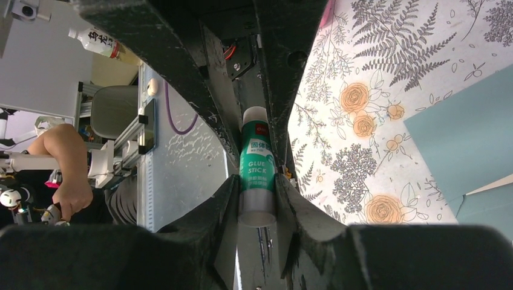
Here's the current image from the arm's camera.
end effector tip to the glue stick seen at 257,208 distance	1.3 in
